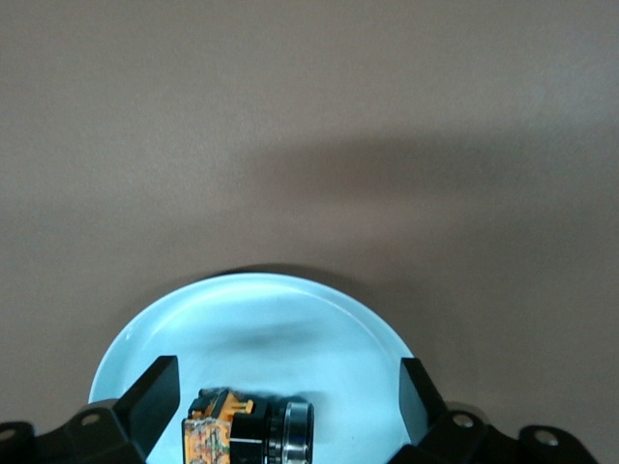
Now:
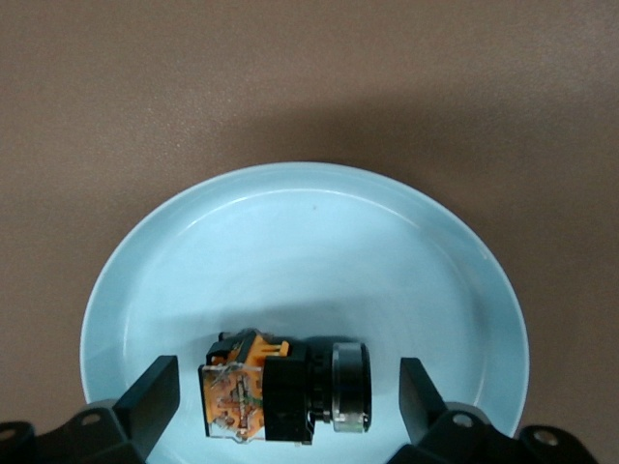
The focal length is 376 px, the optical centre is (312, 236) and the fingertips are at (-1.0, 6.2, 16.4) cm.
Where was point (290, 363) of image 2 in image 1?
[252, 420]
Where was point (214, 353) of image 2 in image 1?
[194, 408]
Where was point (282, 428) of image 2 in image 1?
out of view
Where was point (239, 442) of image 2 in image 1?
out of view
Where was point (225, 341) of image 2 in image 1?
[204, 398]
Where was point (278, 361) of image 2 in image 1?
[243, 418]
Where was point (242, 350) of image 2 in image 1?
[216, 406]
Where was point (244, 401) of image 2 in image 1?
[215, 448]
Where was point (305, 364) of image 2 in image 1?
[264, 420]
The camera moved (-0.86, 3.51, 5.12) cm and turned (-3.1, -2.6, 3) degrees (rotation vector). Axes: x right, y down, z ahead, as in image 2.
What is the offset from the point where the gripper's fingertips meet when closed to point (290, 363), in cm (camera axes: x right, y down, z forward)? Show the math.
Same point in image 1: (252, 420)
Lens distortion: small
With the camera's turn undone = (252, 420) rotated by (3.1, 2.6, -3) degrees = (280, 397)
Disparity in y = 397 - 363 = 34 px
Pixels from centre = 397 - 236 = 161 px
Depth = (focal length · move down - pixels from centre · move ahead) / disparity = (376 · 3.51 - 161 · 5.12) / 34 = (1319.76 - 824.32) / 34 = 495.44 / 34 = 14.6 cm
Right of the camera = (x - centre x) · depth / focal length = (290 - 312) · 14.6 / 376 = -0.9 cm
Down from the camera = (y - centre y) · depth / focal length = (363 - 236) · 14.6 / 376 = 4.9 cm
Offset = (right, down, depth) - fingertips = (-0.9, 4.9, 14.6) - (-1.0, 6.2, 16.4) = (0.1, -1.3, -1.8) cm
Is that point where the fingertips would close? maybe
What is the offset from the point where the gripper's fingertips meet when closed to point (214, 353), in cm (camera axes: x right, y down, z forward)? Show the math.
Same point in image 1: (194, 408)
Lens distortion: small
With the camera's turn undone = (194, 408) rotated by (3.1, 2.6, -3) degrees = (223, 387)
Disparity in y = 387 - 353 = 34 px
Pixels from centre = 387 - 236 = 151 px
Depth = (focal length · move down - pixels from centre · move ahead) / disparity = (376 · 3.51 - 151 · 5.12) / 34 = (1319.76 - 773.12) / 34 = 546.64 / 34 = 16.1 cm
Right of the camera = (x - centre x) · depth / focal length = (214 - 312) · 16.1 / 376 = -4.2 cm
Down from the camera = (y - centre y) · depth / focal length = (353 - 236) · 16.1 / 376 = 5.0 cm
Offset = (right, down, depth) - fingertips = (-4.2, 5.0, 16.1) - (-1.0, 6.2, 16.4) = (-3.2, -1.2, -0.3) cm
Is that point where the fingertips would close? maybe
